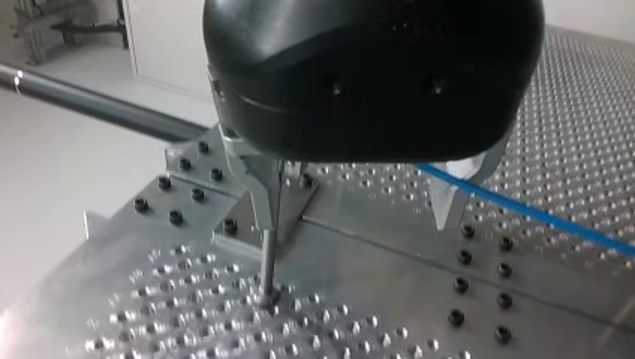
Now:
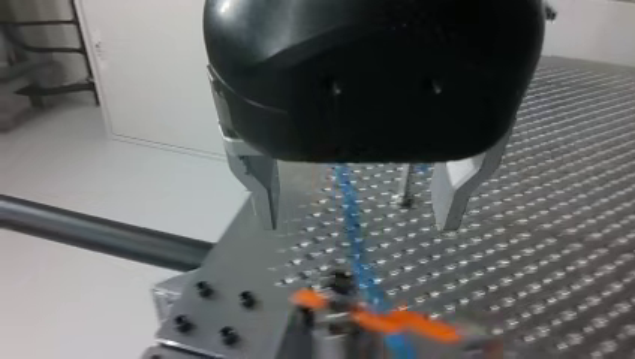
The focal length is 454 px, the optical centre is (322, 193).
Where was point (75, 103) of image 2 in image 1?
[105, 44]
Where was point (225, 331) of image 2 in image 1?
[216, 171]
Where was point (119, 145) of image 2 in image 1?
[142, 87]
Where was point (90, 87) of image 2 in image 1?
[120, 29]
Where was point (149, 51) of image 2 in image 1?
out of view
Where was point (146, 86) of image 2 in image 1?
[172, 31]
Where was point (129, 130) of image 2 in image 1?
[153, 73]
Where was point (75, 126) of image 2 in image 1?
[103, 65]
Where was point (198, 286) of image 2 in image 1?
[200, 144]
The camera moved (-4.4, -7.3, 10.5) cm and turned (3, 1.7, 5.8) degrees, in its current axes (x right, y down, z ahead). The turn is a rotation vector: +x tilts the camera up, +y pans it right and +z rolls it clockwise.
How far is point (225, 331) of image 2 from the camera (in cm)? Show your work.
In image 1: (216, 171)
Lens distortion: small
Corrected for the turn = (216, 171) rotated by (-3, -1.7, -5.8) degrees = (201, 206)
Shift in y = 206 - 331 = -125 px
Pixels from centre = 206 - 193 = 13 px
Depth = (focal length · move down - pixels from centre · move ahead) / shift = (454 · (-7.3) - 13 · 10.5) / (-125) = (-3314.2 - 136.5) / (-125) = -3450.7 / (-125) = 27.6 cm
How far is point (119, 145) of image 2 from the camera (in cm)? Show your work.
In image 1: (142, 87)
Lens distortion: small
Corrected for the turn = (142, 87) rotated by (-3, -1.7, -5.8) degrees = (119, 130)
Shift in y = 130 - 145 = -15 px
Pixels from centre = 130 - 193 = -63 px
Depth = (focal length · move down - pixels from centre · move ahead) / shift = (454 · (-7.3) - (-63) · 10.5) / (-15) = (-3314.2 - (-661.5)) / (-15) = -2652.7 / (-15) = 176.8 cm
